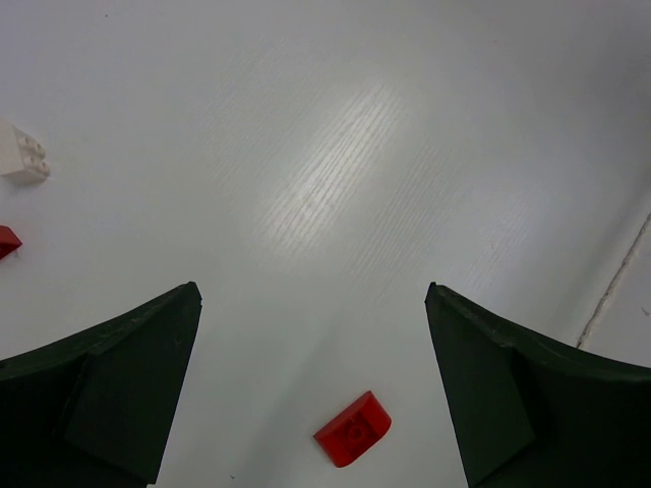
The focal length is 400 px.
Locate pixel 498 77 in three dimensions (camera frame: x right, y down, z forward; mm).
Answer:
(169, -166, 395)

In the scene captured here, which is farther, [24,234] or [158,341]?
[24,234]

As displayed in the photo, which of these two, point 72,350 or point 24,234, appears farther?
point 24,234

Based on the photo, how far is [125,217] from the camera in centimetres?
33.8

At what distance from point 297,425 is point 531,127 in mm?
361

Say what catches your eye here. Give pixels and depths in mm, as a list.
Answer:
- white brick (22, 159): 305 mm

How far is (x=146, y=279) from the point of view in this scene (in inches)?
13.23

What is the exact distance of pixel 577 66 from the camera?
1.338 ft

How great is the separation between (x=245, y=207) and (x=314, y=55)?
0.518 feet

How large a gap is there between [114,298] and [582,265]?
0.434m

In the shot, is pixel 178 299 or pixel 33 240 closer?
pixel 178 299

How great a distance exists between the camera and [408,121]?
1.240 feet

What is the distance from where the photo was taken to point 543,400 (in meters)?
0.070

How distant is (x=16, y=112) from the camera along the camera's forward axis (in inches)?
13.07

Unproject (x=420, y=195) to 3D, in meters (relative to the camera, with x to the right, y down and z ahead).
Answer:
(0.086, -0.046, 0.374)

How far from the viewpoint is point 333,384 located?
350 mm

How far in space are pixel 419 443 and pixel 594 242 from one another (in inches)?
10.26

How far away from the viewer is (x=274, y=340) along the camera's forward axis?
34.6 cm
